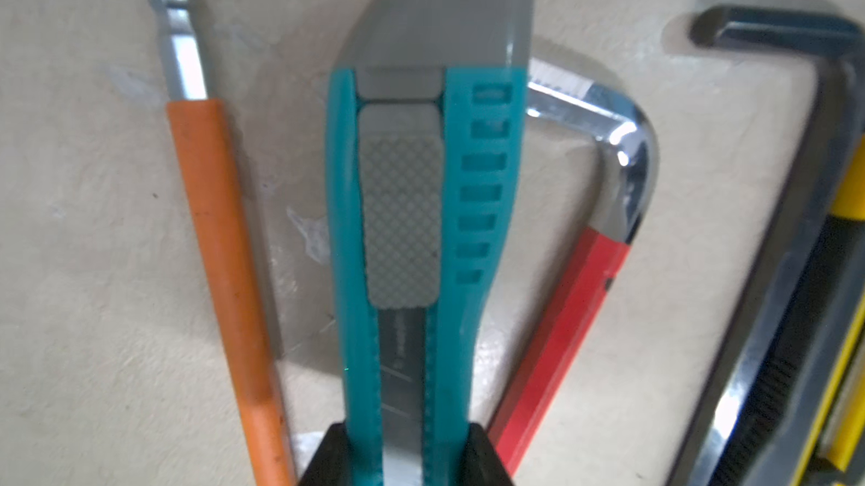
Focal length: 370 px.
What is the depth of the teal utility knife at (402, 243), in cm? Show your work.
Physical size ≈ 3.1 cm
Edge pixels: (331, 238), (500, 252)
Apparent size = √((500 - 331)² + (252 - 238)²) = 170 px
Distance = focal length × physical size / apparent size = 370 × 3.1 / 170 = 6.7 cm
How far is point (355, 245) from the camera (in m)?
0.07
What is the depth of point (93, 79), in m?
0.08
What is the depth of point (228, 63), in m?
0.08
